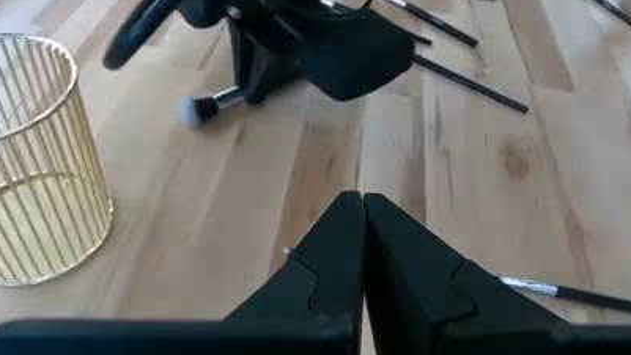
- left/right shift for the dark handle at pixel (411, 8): Right 3.0 inches
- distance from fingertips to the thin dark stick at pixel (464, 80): 13.3 inches
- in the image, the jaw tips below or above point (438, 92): Below
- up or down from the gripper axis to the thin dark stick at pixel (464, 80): Down
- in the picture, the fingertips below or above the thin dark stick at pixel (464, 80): Below
